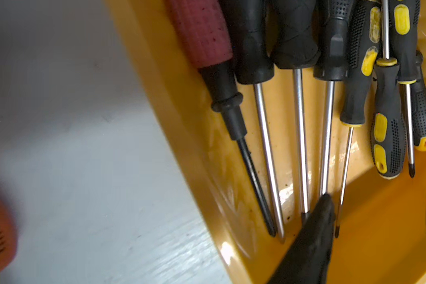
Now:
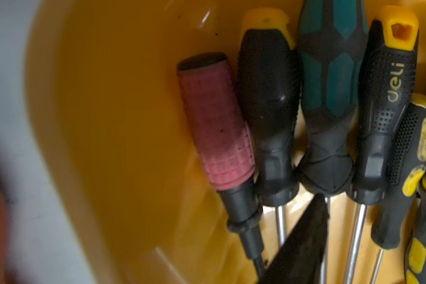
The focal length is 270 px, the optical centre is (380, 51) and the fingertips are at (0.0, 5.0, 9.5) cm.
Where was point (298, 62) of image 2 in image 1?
out of view
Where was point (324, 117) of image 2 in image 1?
out of view
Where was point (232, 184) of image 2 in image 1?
[216, 60]
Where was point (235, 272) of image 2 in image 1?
[223, 156]
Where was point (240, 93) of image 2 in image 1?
out of view
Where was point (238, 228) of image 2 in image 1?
[222, 105]
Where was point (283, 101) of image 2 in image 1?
out of view
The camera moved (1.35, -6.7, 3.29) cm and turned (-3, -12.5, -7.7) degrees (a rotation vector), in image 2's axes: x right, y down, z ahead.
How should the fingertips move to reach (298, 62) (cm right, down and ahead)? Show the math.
Match in image 1: out of view, so can't triangulate
Estimated depth ≈ 11.9 cm
Right of the camera = (x − centre x) × depth ÷ focal length = (298 − 380) × 11.9 ÷ 270 = -3.6 cm
Down from the camera = (y − centre y) × depth ÷ focal length = (62 − 51) × 11.9 ÷ 270 = 0.5 cm
From the fingertips = (right, down, depth) − fingertips = (-3.6, 0.5, 11.9) − (0.0, 5.0, 9.5) = (-3.6, -4.5, 2.4) cm
Between the fingers? no
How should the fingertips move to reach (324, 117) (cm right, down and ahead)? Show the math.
Match in image 1: out of view, so can't triangulate
Estimated depth ≈ 11.9 cm
Right of the camera ≈ -2.5 cm
Down from the camera ≈ 2.7 cm
From the fingertips = (right, down, depth) − fingertips = (-2.5, 2.7, 11.9) − (0.0, 5.0, 9.5) = (-2.5, -2.3, 2.4) cm
Between the fingers? no
